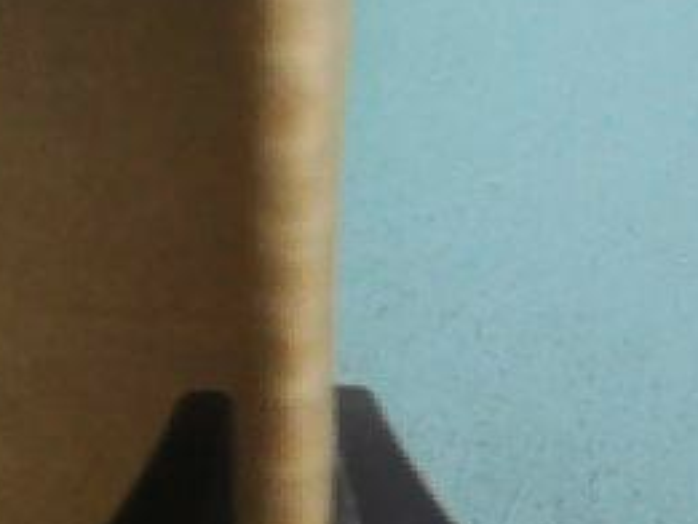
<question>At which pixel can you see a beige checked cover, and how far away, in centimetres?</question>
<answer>Can't see any beige checked cover.</answer>
<question>Between the flat teal-green table cover at (688, 228) and the surface at (546, 164), how far is it?</question>
<answer>5.2 centimetres.</answer>
